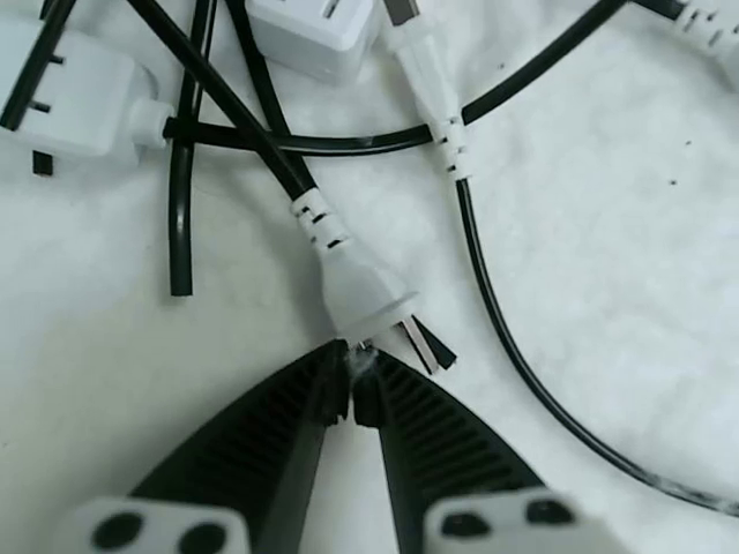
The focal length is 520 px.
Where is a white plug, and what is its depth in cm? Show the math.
Location: (321, 39)
Edges: (256, 42), (372, 42)
Size in pixels = 372 - 256 = 116 px
Actual size: about 3.0 cm
Depth = focal length * actual size / size in pixels = 520 * 3.0 / 116 = 13.4 cm
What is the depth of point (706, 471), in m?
0.130
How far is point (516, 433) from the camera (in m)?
0.132
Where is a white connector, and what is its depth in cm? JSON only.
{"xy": [94, 110], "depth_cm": 12.4}
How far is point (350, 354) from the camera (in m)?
0.124
